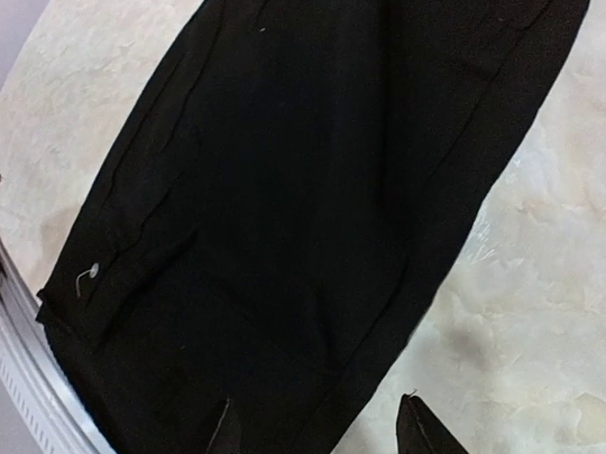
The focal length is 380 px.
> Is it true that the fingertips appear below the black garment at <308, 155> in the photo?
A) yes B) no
A
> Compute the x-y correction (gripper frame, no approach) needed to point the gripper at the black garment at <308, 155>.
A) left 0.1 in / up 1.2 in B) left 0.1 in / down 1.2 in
A
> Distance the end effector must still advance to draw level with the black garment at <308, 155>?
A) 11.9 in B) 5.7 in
B
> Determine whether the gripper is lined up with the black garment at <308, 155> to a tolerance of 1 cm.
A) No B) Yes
A
